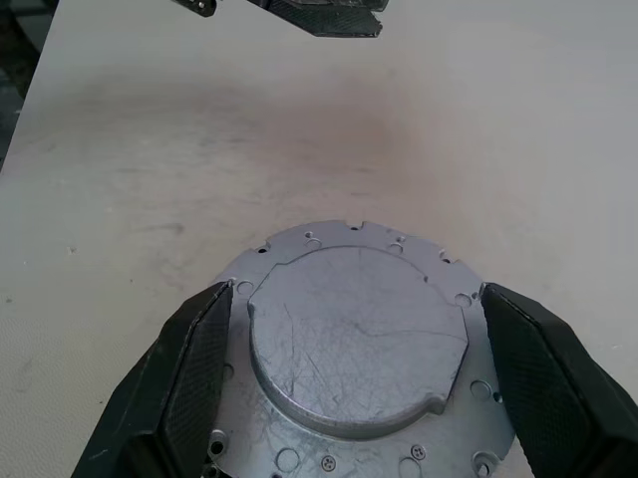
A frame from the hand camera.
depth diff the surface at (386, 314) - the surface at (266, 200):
-7.1 cm
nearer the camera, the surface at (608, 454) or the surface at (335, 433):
The surface at (608, 454)
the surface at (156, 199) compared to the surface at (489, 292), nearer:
The surface at (489, 292)
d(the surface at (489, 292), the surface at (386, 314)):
2.7 cm
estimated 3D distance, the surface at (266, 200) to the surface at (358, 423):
11.0 cm
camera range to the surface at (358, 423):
8.3 cm
